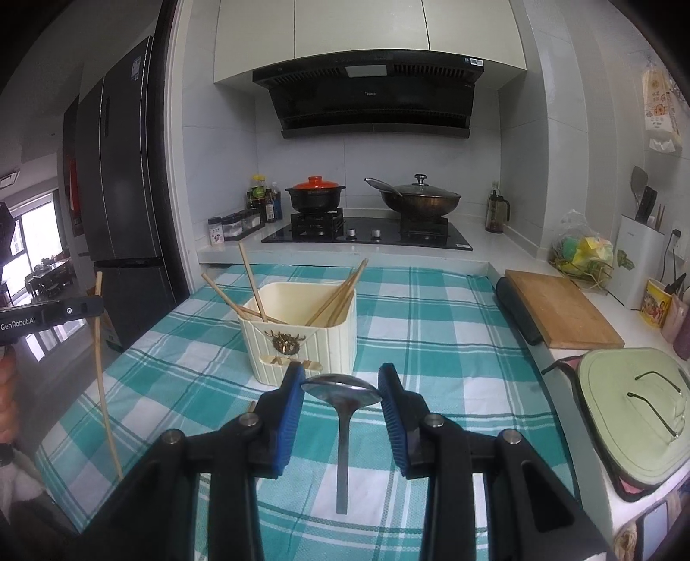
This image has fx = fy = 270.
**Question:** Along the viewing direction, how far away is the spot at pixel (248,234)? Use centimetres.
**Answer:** 106.6

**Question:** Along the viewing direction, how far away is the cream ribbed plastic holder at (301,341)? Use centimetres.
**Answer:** 34.0

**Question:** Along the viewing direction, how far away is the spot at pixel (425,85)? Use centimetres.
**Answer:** 77.1

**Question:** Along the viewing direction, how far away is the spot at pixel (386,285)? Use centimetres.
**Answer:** 70.3

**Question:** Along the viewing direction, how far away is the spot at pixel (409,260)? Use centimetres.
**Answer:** 76.7

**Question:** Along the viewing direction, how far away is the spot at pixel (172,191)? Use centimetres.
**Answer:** 73.9

